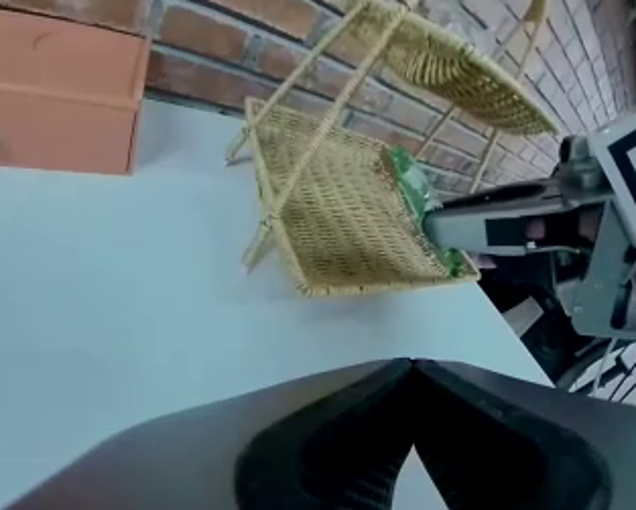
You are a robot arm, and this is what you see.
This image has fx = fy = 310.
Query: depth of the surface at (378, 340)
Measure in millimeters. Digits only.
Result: 263
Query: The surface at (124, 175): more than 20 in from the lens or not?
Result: No.
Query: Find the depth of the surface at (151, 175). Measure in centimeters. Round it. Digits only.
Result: 27
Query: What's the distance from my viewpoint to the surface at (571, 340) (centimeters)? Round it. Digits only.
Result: 63
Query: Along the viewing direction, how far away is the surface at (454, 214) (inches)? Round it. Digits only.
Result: 8
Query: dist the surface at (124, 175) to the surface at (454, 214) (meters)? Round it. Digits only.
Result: 0.28
